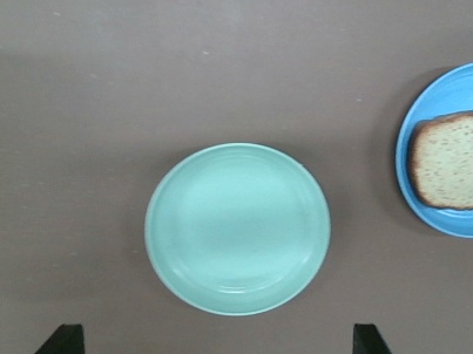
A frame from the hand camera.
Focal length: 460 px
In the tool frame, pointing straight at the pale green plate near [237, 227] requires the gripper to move down.
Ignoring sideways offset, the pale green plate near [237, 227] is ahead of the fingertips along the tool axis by 13.7 in.
